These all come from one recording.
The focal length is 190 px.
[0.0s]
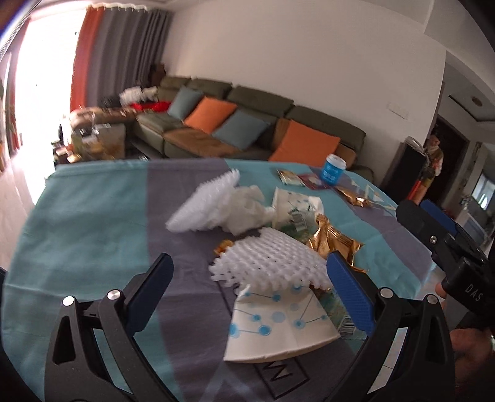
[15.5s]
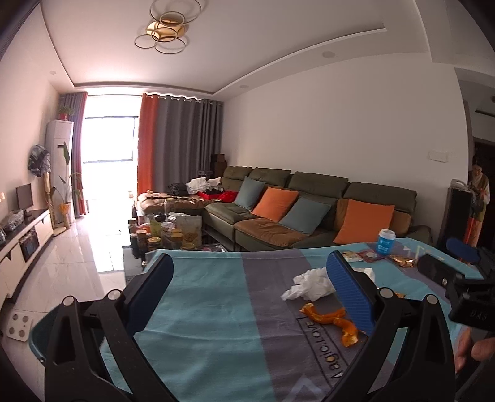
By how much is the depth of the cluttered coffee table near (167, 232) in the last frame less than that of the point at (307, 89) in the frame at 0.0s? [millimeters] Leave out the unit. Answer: 487
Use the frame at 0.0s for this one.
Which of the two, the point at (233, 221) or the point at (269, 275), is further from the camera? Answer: point at (233, 221)
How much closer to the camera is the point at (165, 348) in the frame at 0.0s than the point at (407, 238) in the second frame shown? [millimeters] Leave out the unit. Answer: 491
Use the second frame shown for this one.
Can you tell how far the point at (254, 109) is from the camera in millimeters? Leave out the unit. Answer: 3074
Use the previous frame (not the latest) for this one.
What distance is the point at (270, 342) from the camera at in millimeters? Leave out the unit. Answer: 104
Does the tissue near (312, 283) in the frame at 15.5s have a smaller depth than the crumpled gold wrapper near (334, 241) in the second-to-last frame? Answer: no
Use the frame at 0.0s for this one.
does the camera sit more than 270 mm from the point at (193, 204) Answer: no
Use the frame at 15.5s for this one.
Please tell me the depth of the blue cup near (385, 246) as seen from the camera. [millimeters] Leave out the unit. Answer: 473
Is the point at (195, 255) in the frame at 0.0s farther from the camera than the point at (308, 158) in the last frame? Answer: no
